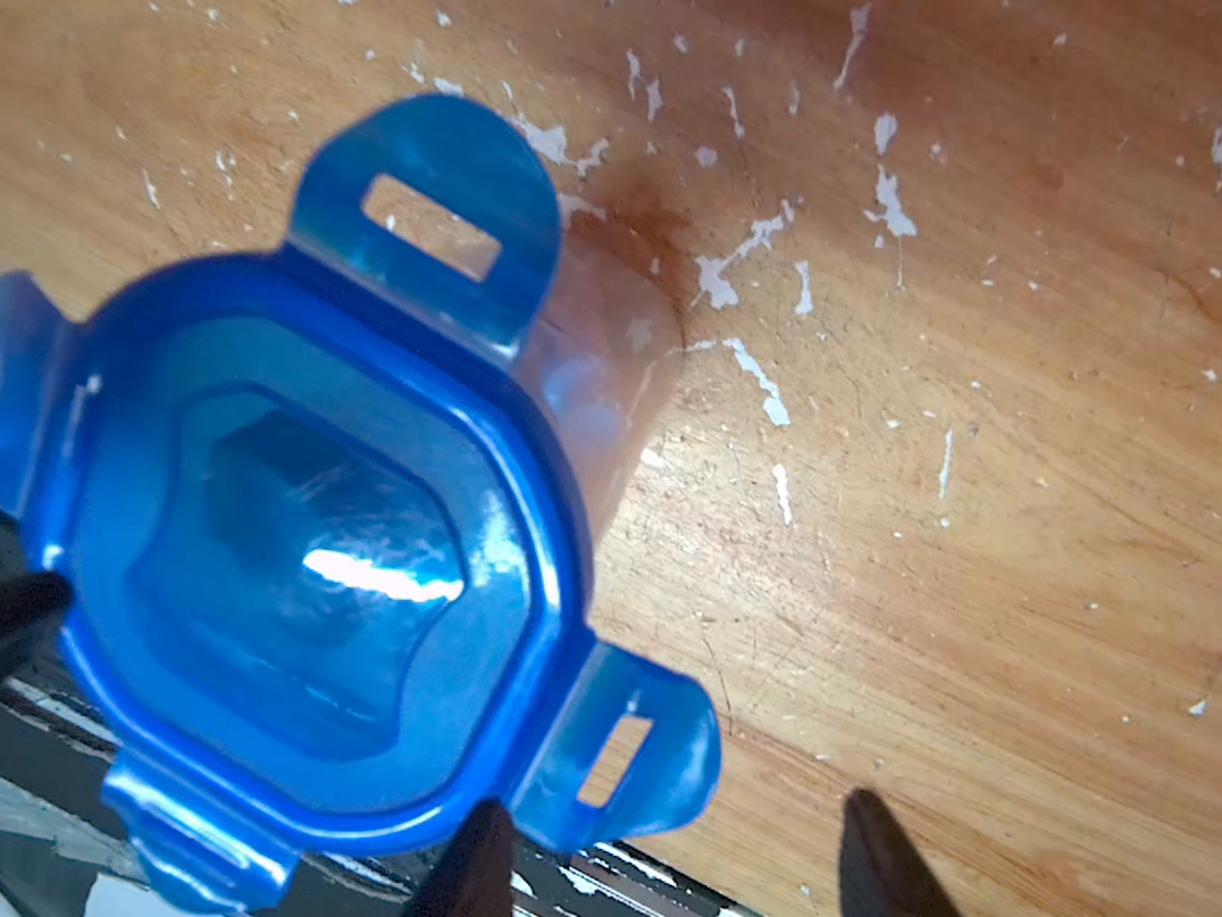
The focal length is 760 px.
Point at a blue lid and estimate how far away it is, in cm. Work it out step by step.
Location: (275, 455)
Edge pixels: (240, 255), (422, 846)
Apparent size = √((422 - 240)² + (846 - 255)²) = 618 px
Real size ≈ 8.1 cm
Distance = focal length × real size / apparent size = 760 × 8.1 / 618 = 10.0 cm
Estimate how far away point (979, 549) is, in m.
0.24
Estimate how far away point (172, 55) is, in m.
0.24
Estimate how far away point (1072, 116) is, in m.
0.21
